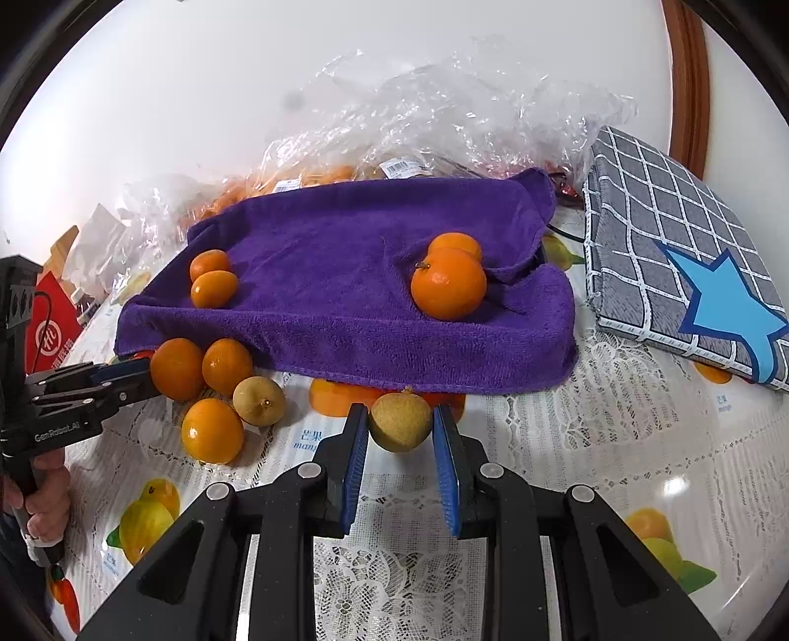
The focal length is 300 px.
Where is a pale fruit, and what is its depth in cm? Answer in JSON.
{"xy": [259, 399], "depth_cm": 13.3}
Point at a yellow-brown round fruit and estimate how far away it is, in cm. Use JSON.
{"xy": [401, 417], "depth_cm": 10.8}
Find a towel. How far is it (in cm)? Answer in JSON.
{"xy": [324, 261], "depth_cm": 24.2}
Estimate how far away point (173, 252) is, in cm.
33.0
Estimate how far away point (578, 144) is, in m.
0.21
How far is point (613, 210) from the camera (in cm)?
19.3
